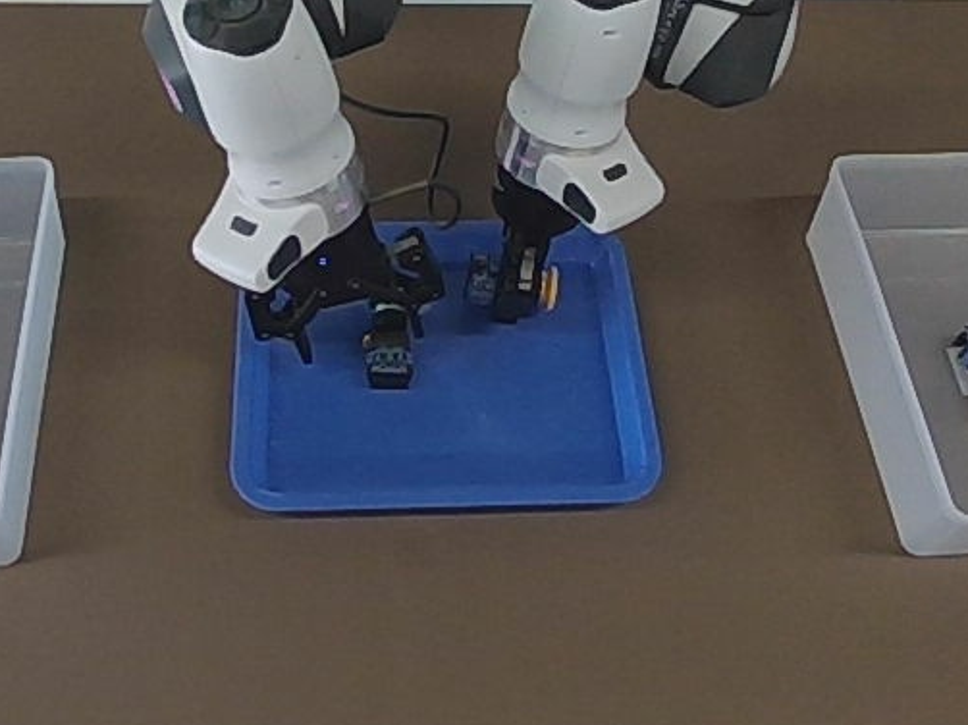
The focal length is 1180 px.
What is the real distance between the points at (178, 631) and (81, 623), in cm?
7.1
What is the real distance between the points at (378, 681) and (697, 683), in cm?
22.7
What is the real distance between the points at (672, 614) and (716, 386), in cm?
20.1
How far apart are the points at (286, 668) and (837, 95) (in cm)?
75.7
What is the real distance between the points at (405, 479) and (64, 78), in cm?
54.1
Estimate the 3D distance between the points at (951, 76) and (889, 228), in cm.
22.9
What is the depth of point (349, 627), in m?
0.86
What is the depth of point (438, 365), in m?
0.99
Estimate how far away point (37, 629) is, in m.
0.86
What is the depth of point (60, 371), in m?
0.98
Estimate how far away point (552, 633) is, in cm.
86.4
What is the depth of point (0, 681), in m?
0.84
